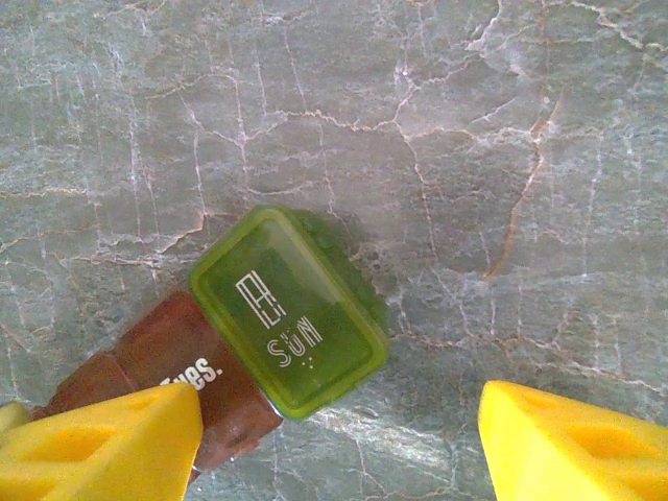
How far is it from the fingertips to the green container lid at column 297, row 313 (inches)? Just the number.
1.0
